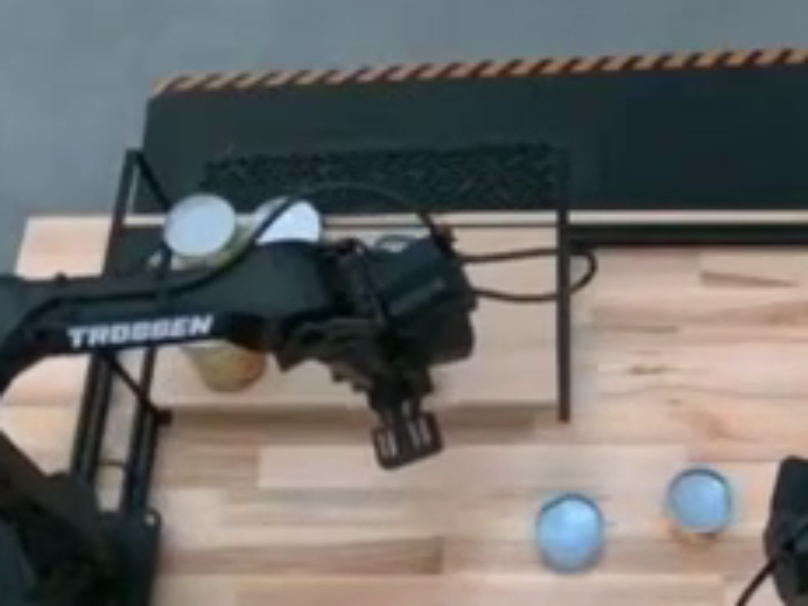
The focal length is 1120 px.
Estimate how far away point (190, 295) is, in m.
0.73
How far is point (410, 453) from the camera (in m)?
0.92
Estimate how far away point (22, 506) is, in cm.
84.2
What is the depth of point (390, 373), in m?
0.91
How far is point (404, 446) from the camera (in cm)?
91.6
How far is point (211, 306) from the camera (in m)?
0.74
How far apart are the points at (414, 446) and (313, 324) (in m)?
0.18
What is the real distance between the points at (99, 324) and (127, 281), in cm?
3.8
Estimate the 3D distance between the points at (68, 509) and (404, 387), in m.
0.29
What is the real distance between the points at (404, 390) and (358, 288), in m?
0.16
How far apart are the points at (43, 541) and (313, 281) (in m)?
0.33
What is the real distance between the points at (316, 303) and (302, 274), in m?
0.03
